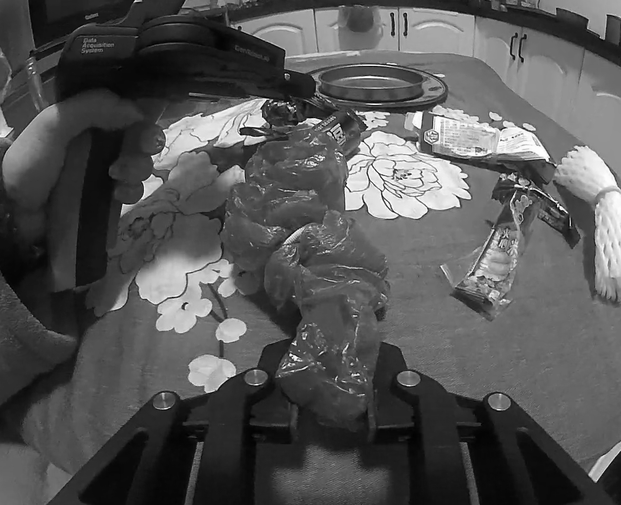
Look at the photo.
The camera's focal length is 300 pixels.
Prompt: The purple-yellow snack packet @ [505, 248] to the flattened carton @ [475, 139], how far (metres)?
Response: 0.115 m

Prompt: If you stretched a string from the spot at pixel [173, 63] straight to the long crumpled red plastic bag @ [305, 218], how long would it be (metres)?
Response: 0.091 m

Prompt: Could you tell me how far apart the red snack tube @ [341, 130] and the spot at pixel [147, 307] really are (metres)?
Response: 0.177 m

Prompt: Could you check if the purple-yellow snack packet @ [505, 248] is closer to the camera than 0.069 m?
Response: No

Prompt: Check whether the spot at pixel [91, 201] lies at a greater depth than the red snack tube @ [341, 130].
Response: No

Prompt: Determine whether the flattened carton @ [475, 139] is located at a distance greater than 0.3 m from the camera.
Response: No

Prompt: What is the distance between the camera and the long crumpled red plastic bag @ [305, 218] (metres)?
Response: 0.121 m

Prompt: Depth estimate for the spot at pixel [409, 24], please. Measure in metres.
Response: 1.091 m

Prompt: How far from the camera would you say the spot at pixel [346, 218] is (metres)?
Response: 0.121 m

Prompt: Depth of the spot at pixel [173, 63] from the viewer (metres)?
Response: 0.102 m

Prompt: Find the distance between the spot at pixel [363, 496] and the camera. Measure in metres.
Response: 0.084 m

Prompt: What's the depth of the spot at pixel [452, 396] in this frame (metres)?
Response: 0.069 m

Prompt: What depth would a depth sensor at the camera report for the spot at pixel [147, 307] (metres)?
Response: 0.150 m

